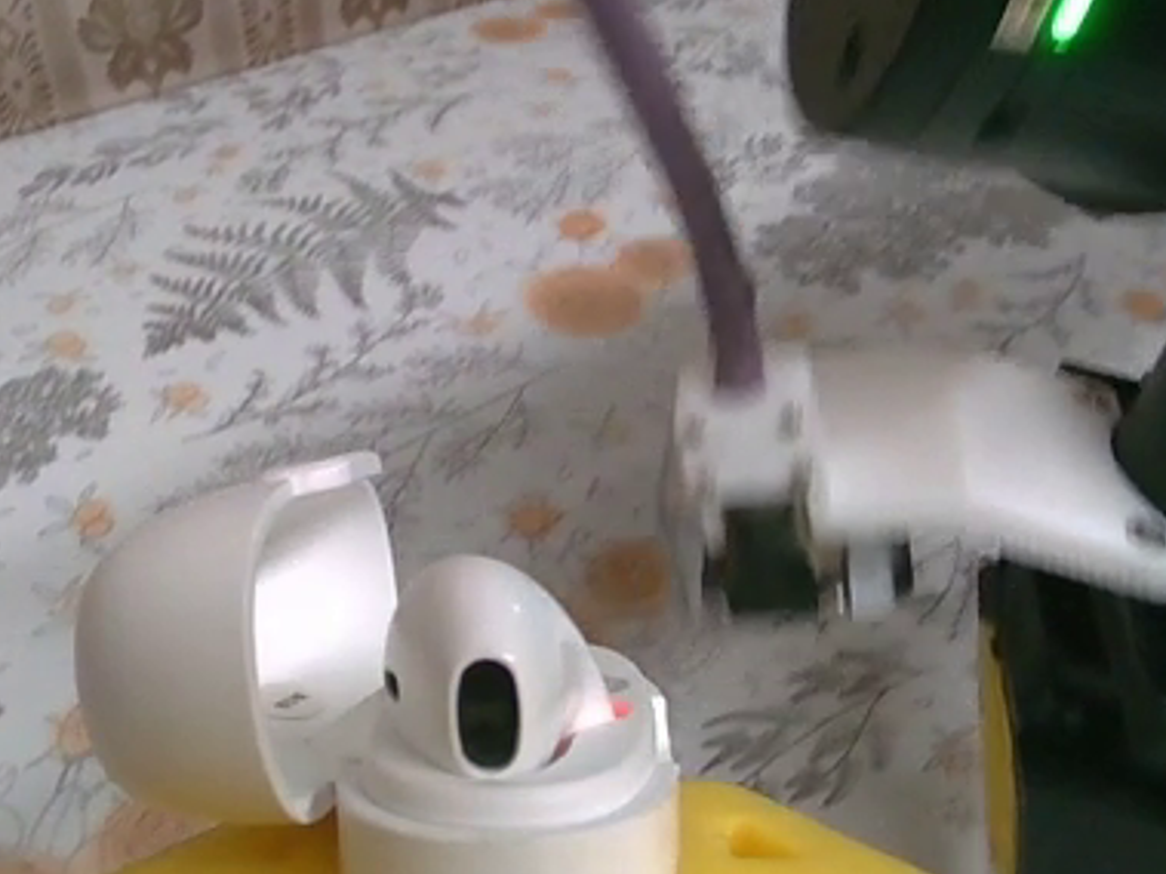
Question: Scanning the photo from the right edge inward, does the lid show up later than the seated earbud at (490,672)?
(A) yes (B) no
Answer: A

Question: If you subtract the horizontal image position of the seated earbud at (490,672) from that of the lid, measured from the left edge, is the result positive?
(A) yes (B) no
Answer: B

